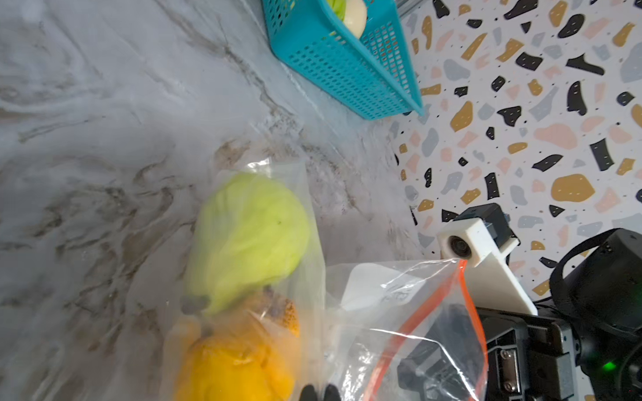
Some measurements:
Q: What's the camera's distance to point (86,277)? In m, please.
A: 0.179 m
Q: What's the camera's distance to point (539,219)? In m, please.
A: 0.613 m
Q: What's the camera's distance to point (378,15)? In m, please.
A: 0.659 m
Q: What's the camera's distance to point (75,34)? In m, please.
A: 0.225 m
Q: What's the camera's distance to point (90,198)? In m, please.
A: 0.196 m
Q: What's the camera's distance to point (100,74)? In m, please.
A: 0.230 m
